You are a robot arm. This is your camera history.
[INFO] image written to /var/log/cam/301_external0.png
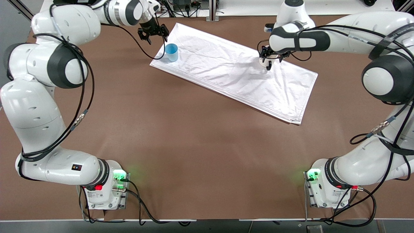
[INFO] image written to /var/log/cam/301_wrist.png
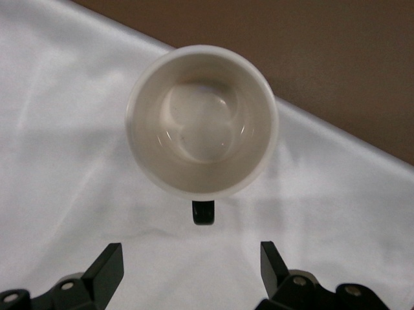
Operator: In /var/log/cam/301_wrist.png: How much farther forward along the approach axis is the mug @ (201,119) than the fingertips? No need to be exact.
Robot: approximately 3 in
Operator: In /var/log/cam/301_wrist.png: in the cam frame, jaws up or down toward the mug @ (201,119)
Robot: up
